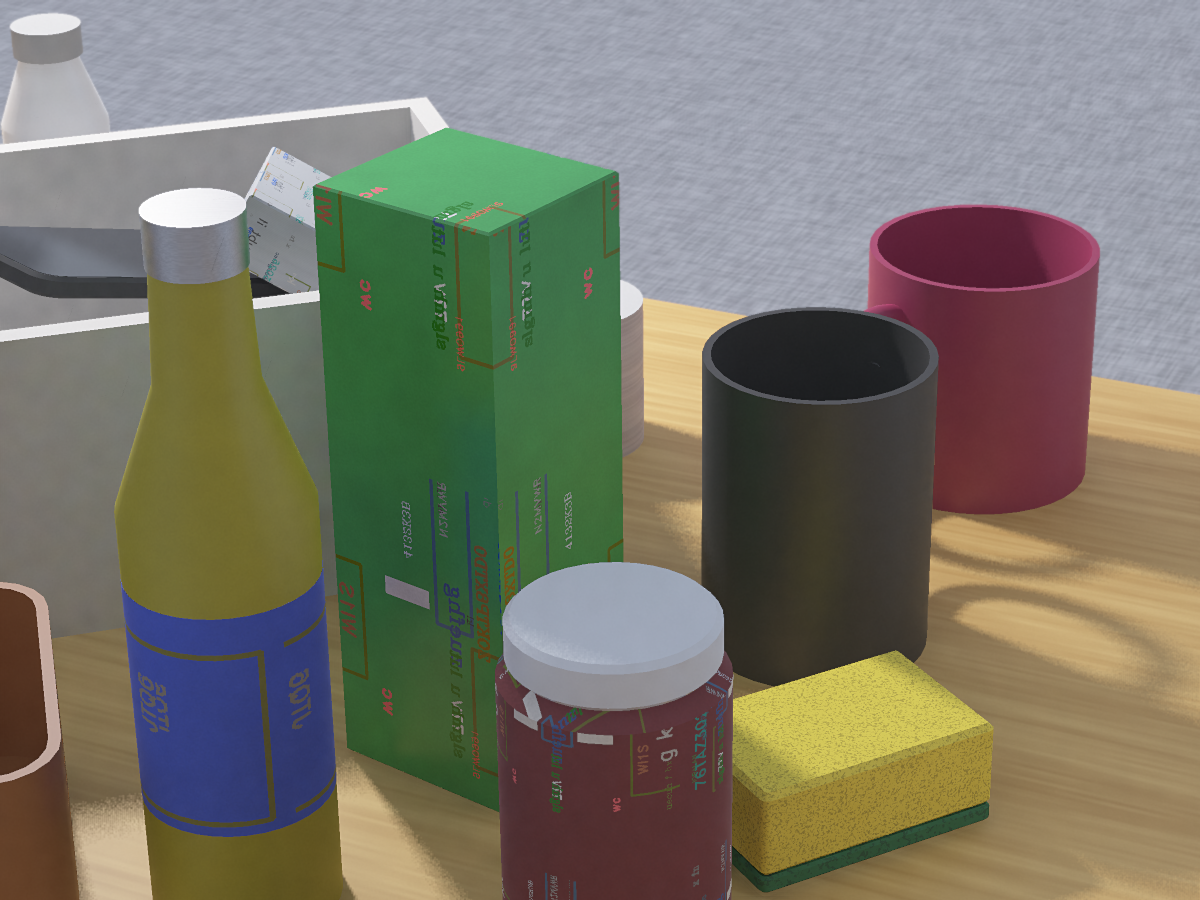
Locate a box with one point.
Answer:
(462, 425)

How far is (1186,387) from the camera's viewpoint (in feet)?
9.481

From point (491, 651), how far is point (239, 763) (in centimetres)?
10.2

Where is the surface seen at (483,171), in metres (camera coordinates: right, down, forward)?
(-0.036, -0.087, 0.901)

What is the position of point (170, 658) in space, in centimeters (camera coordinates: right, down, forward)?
(-12.6, 6.1, 84.3)

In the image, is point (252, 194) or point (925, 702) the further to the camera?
point (252, 194)

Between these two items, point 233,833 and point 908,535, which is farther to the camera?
point 908,535

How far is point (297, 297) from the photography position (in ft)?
3.388

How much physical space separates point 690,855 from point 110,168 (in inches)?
19.03

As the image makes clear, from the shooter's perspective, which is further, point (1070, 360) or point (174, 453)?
point (1070, 360)

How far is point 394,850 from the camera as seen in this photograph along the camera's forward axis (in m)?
0.930

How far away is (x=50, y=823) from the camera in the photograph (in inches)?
33.91

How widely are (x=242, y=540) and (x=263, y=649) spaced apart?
3.7 centimetres

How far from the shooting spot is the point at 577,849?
2.696 ft

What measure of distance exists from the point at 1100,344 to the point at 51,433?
2.093 m

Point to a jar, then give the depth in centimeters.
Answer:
(615, 738), 80.3 centimeters

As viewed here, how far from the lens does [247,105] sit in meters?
3.685

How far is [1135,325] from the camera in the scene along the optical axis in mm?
3028

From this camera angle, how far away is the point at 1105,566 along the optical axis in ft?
3.591
